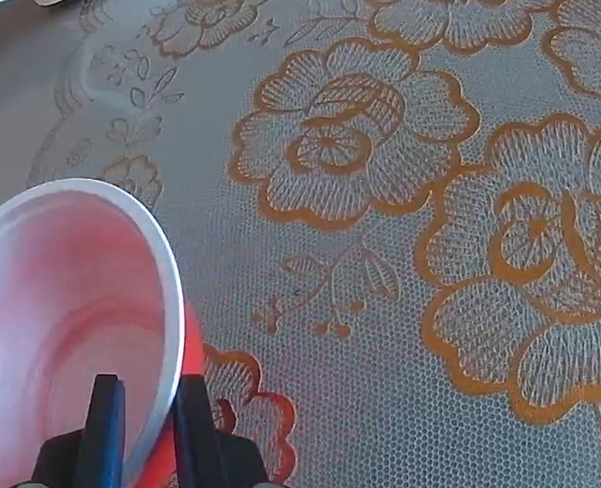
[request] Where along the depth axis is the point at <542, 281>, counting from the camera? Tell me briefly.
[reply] The z-distance from the camera to the point at <542, 281> is 176mm.
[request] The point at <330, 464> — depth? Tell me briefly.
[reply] From the lens, the point at <330, 464> is about 174mm away.
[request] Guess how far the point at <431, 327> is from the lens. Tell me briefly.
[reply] Seen from the camera, the point at <431, 327> lies at a depth of 185mm.
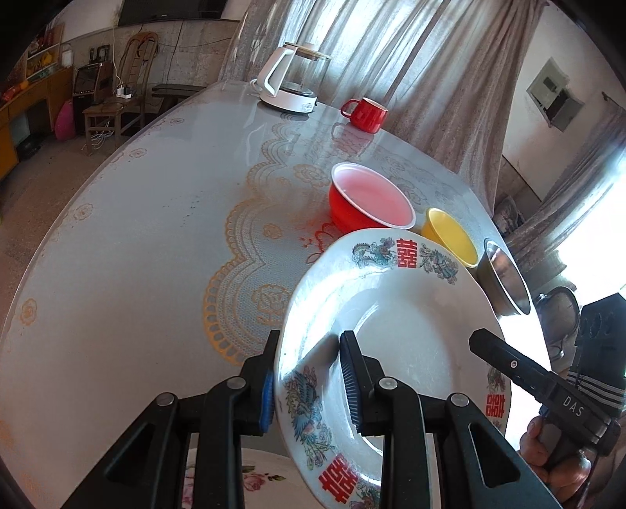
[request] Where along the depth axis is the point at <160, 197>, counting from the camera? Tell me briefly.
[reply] The z-distance from the camera to the point at <160, 197> is 210mm.
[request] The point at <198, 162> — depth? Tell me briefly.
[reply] From the lens, the point at <198, 162> is about 260mm away.
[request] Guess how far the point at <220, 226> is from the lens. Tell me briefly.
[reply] Seen from the camera, the point at <220, 226> lies at a depth of 219mm.
